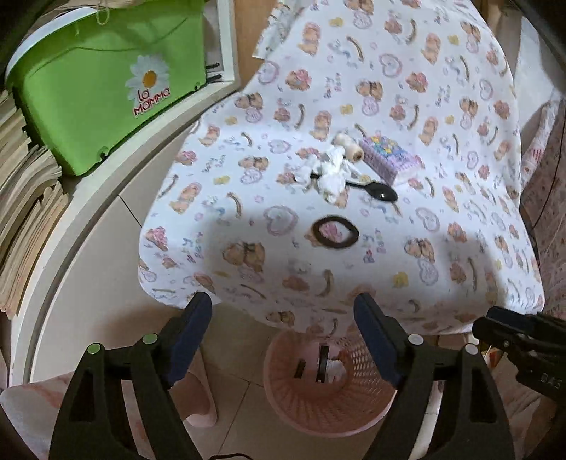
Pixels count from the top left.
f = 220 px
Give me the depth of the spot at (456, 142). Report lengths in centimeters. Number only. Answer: 23.8
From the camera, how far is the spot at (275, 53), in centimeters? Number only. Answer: 19.6
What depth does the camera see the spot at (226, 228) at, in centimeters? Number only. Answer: 19.8
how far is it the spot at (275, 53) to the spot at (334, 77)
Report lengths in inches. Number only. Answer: 3.3
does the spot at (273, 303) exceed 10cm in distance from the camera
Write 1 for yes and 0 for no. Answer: 1
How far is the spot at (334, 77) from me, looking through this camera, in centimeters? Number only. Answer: 22.3
